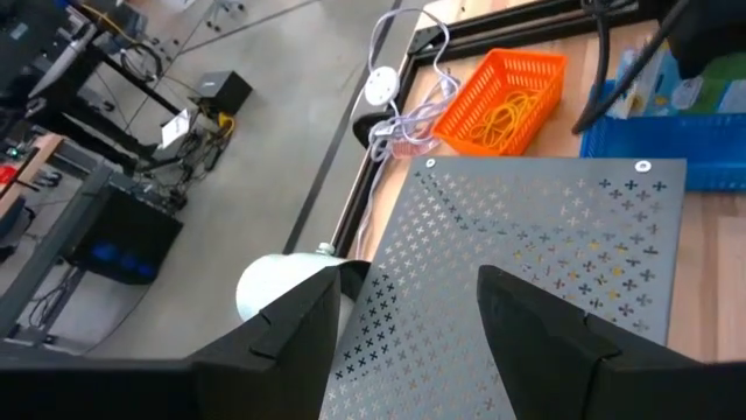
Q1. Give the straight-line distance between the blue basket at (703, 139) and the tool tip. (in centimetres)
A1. That's about 41.9 cm.

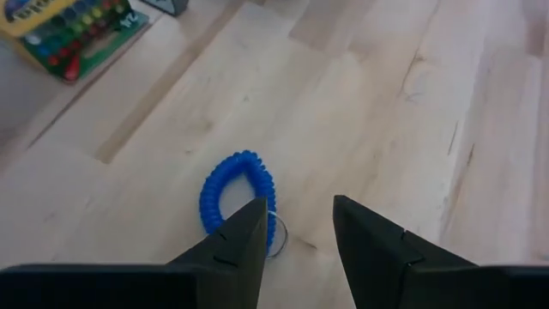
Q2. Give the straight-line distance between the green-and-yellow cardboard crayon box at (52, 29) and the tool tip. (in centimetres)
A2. That's about 17.6 cm.

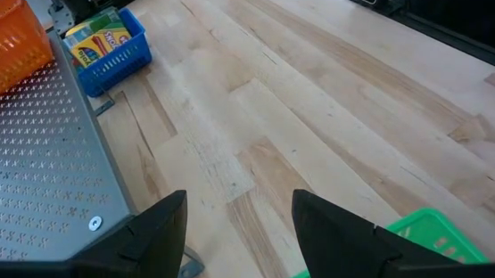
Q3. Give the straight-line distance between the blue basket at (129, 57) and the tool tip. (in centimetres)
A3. That's about 42.4 cm.

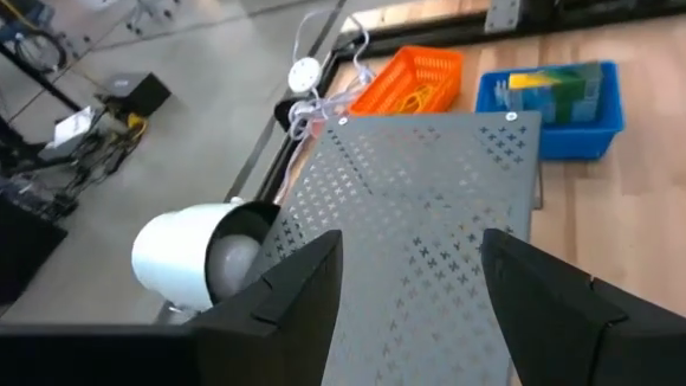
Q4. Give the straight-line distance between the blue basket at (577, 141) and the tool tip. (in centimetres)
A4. That's about 36.1 cm.

